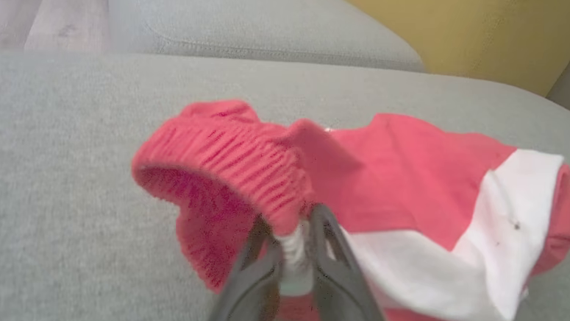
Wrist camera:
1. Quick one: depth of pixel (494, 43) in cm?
68.8 cm.
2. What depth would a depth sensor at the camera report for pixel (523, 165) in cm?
17.6 cm.
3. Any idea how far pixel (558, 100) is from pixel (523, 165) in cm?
85.5 cm.
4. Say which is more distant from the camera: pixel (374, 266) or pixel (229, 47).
Pixel (229, 47).
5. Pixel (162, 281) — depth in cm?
14.8 cm.
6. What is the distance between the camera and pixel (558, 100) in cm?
83.2 cm.
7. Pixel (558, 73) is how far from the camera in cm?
79.2 cm.
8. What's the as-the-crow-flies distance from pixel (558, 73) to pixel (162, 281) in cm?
95.8 cm.
